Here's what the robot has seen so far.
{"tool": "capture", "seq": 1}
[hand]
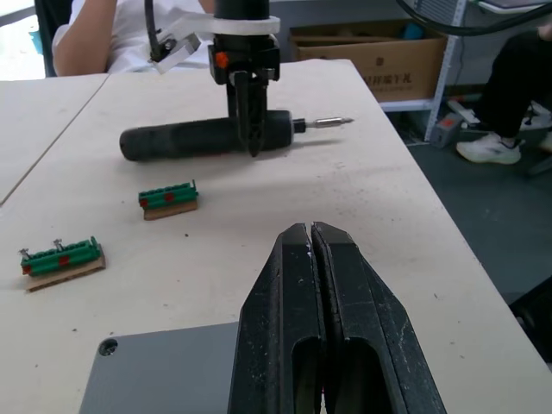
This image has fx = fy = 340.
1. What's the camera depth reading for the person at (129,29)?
848 mm
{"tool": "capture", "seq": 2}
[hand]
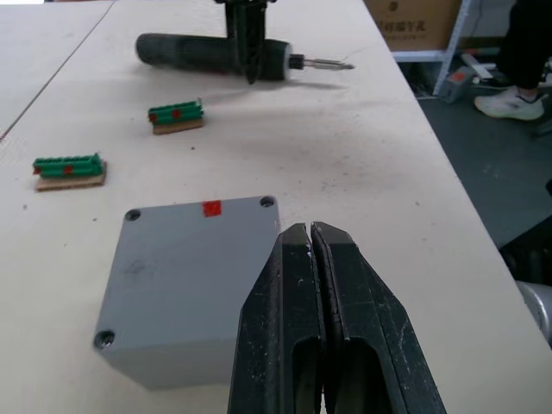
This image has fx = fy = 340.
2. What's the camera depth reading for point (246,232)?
160 mm
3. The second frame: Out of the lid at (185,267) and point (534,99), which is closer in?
The lid at (185,267)
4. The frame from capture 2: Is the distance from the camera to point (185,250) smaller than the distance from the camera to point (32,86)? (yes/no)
Yes
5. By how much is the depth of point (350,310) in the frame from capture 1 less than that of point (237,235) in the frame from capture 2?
96 mm
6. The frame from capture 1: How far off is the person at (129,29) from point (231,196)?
769 mm
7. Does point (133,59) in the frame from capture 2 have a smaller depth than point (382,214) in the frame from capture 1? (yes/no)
No
